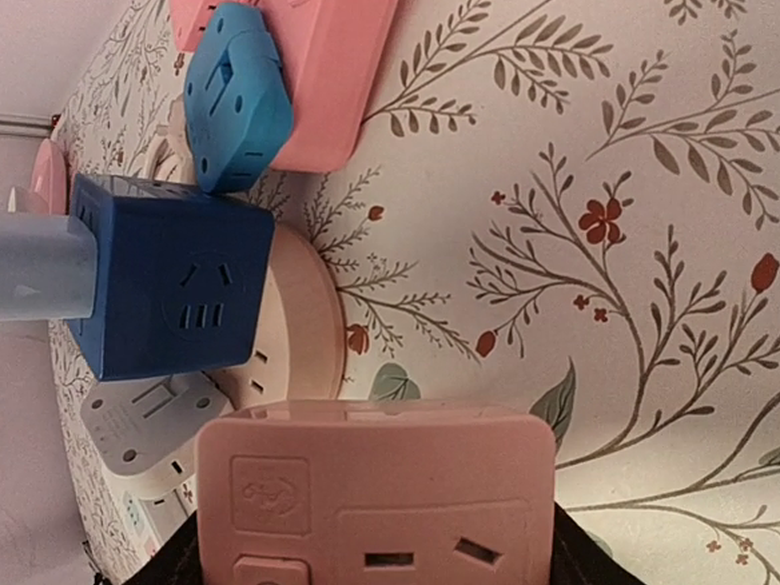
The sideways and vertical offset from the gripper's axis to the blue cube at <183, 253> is 0.06 m left and 0.04 m up.
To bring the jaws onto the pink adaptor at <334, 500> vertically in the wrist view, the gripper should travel 0.03 m up.
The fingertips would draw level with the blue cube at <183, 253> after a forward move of 0.06 m.
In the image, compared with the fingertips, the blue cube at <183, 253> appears higher.
